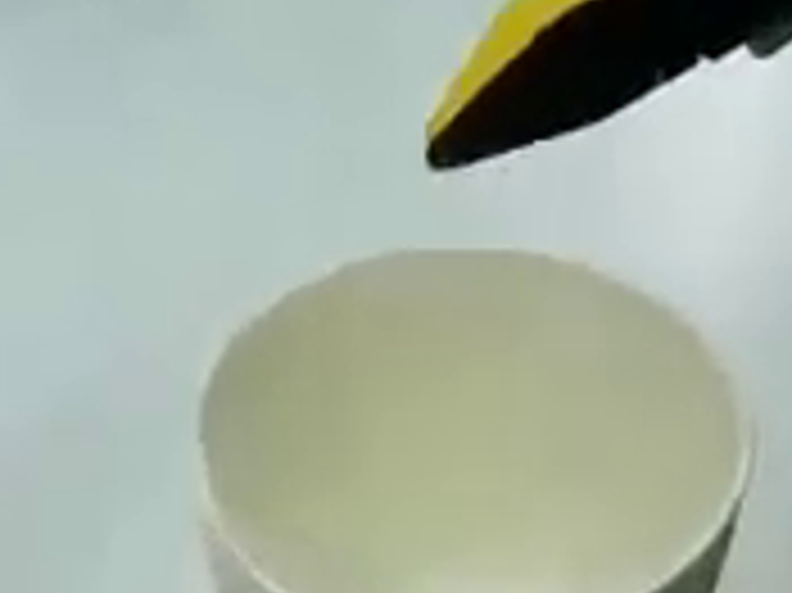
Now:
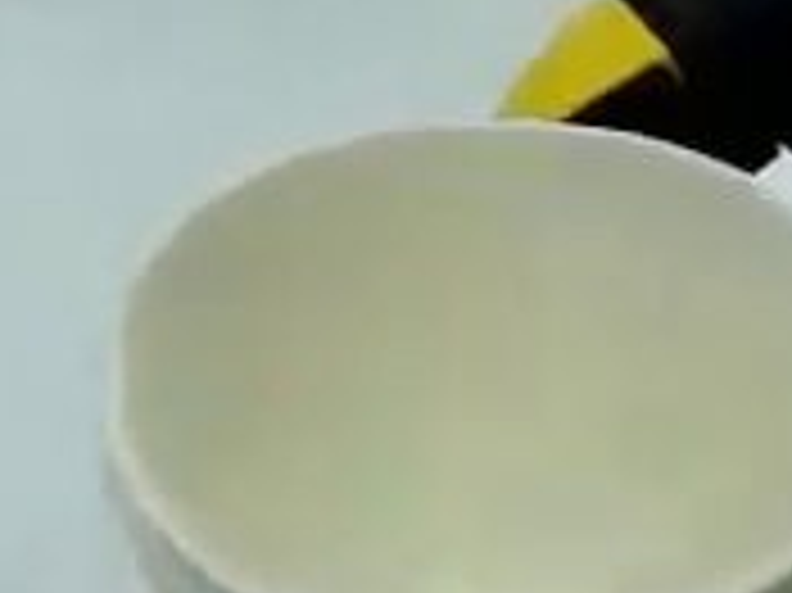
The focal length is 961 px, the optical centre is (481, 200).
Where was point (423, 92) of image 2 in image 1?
[150, 97]
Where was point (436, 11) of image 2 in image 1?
[184, 25]
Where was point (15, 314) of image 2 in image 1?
out of view
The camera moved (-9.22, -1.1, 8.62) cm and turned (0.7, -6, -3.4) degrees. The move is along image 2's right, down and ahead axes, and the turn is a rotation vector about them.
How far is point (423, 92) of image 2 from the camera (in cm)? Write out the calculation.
Same point in image 1: (150, 97)
Lens distortion: too large to triangulate
Depth ≈ 40.2 cm
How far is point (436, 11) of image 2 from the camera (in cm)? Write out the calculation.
Same point in image 1: (184, 25)
Lens distortion: too large to triangulate
Depth ≈ 49.4 cm
